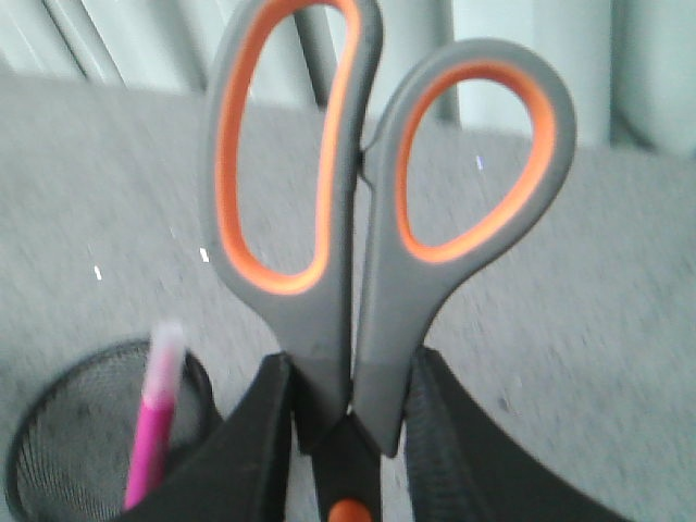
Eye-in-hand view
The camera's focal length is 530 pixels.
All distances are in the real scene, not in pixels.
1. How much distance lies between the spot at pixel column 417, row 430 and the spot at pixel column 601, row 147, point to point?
Best guess: 423 mm.
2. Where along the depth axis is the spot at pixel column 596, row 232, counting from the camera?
Estimated at 387 mm.
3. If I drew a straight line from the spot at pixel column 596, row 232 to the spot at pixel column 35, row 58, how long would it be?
It comes to 718 mm.
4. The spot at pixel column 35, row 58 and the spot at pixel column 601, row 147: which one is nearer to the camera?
The spot at pixel column 601, row 147, I think.
